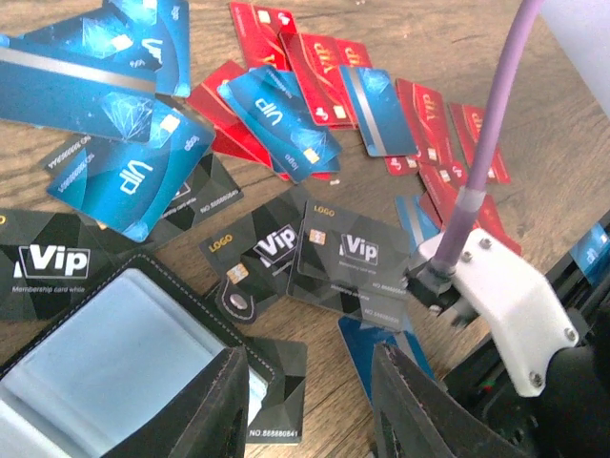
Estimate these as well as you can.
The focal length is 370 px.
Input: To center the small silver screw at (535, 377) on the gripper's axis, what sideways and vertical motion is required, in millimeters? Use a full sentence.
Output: Aligning the claw with the small silver screw at (535, 377) in the gripper's own frame takes 93 mm right and 47 mm down.
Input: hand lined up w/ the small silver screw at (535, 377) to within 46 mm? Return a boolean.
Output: False
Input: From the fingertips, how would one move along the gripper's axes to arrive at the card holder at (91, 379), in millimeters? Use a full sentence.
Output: I can touch the card holder at (91, 379) with my fingertips by moving 95 mm left, 54 mm down and 48 mm forward.
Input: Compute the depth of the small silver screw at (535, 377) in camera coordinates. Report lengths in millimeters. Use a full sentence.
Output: The range from the camera to the small silver screw at (535, 377) is 153 mm.
